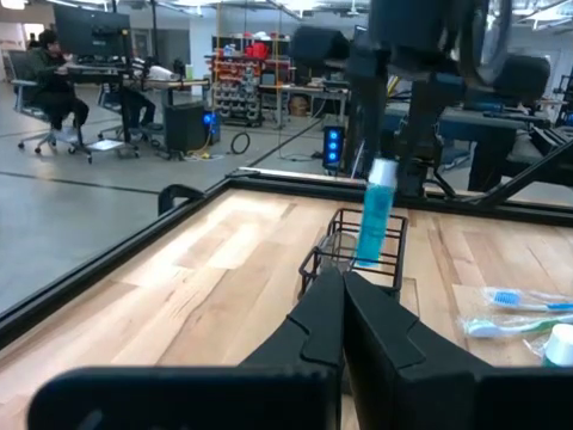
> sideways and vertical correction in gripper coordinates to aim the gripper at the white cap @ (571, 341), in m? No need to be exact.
right: 0.17 m, down: 0.11 m
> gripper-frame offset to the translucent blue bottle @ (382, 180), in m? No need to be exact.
right: 0.05 m, down: 0.02 m, forward: 0.20 m
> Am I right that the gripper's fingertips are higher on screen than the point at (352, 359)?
yes
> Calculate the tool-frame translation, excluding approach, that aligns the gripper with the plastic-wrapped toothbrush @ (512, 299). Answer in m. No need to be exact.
right: 0.25 m, down: 0.20 m
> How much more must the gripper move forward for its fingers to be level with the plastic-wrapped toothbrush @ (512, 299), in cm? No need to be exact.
32 cm
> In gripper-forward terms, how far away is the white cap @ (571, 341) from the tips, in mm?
119 mm
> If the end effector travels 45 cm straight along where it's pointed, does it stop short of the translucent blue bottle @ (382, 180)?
no
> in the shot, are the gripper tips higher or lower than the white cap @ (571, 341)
higher
